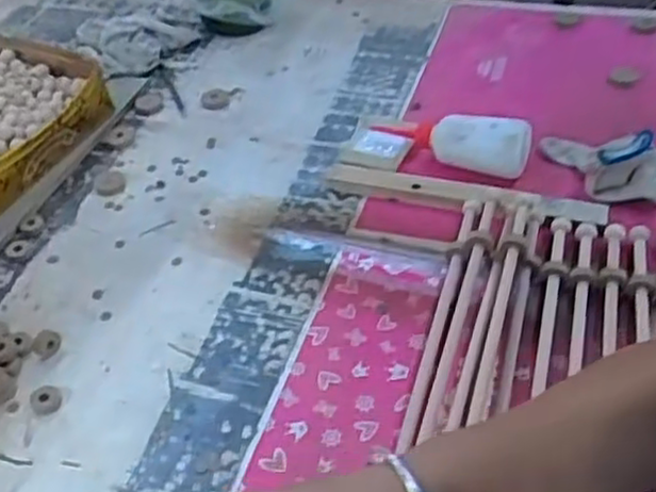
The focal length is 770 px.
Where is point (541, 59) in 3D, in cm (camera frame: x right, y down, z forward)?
(27.8, -24.4, 101.5)

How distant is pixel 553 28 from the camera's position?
107.2cm

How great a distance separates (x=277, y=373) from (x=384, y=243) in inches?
7.16

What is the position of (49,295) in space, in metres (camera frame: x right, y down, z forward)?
(-0.274, 0.049, 0.756)

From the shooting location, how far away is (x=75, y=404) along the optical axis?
659mm

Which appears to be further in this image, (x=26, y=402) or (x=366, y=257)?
(x=366, y=257)

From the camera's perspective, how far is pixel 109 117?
947mm

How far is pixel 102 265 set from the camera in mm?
784

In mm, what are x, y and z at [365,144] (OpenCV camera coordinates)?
(43, -116, 884)

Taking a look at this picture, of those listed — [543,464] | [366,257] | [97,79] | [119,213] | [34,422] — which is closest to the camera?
[543,464]

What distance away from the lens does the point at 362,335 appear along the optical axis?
697 millimetres

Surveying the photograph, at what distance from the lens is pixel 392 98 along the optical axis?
0.956 m

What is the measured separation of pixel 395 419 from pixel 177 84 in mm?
585

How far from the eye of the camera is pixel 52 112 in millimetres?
898

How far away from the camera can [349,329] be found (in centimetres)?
70.1

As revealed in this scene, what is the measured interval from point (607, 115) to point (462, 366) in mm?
428

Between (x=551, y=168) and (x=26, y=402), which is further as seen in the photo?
(x=551, y=168)

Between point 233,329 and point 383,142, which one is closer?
point 233,329

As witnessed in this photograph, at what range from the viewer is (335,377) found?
0.666 m

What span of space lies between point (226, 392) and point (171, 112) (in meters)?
0.447

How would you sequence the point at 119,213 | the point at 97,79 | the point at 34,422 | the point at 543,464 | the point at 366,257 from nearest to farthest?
1. the point at 543,464
2. the point at 34,422
3. the point at 366,257
4. the point at 119,213
5. the point at 97,79

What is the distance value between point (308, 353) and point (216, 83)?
463 mm

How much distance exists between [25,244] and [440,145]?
1.491ft
